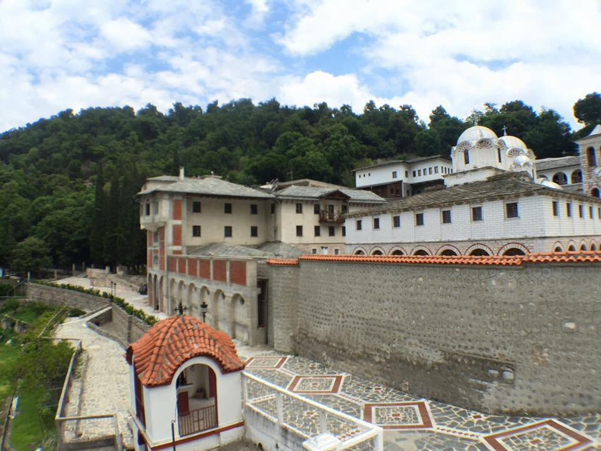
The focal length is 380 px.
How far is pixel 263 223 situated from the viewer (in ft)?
110

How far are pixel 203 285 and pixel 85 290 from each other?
2168 cm

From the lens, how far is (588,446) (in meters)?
7.29

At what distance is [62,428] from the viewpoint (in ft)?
39.0

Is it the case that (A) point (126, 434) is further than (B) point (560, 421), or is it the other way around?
(A) point (126, 434)

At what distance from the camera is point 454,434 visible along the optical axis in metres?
8.48

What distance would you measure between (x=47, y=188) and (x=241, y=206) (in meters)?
58.6

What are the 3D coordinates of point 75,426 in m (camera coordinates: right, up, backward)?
(-7.05, -6.31, -12.05)

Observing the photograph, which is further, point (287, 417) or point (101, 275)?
point (101, 275)

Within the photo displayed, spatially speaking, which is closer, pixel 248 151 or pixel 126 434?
pixel 126 434

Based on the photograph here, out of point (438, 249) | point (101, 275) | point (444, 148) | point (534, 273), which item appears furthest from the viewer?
point (444, 148)

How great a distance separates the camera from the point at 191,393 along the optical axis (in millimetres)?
9930

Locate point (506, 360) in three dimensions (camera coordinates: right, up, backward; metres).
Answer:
(4.92, -3.22, -9.18)

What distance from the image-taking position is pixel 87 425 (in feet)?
41.1

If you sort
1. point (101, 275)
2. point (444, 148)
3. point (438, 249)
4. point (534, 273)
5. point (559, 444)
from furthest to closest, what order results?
1. point (444, 148)
2. point (101, 275)
3. point (438, 249)
4. point (534, 273)
5. point (559, 444)

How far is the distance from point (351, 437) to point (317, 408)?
134cm

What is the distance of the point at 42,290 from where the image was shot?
142 feet

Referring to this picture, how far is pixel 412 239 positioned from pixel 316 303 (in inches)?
395

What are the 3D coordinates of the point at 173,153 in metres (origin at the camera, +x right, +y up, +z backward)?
(-25.31, 14.24, -76.44)

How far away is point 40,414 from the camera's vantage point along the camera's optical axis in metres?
16.2

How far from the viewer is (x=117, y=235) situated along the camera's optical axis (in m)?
45.3

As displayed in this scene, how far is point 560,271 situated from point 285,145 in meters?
64.0

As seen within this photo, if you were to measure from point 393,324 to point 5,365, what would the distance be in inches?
954
